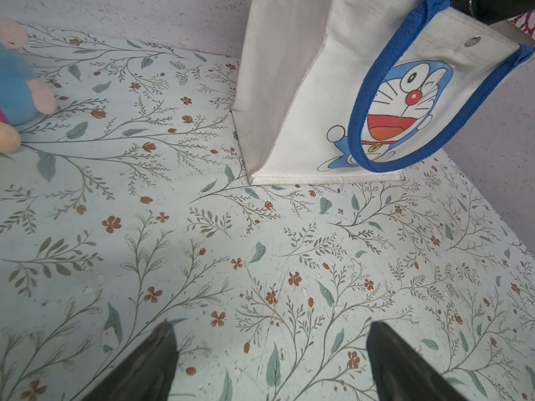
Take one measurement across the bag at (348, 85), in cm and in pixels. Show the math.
Real size: about 31.5 cm
Edge pixels: (237, 85), (496, 85)
Apparent size = 496 - 237 = 259 px
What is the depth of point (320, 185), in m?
0.368
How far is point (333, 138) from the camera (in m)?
0.296
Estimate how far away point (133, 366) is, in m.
0.074
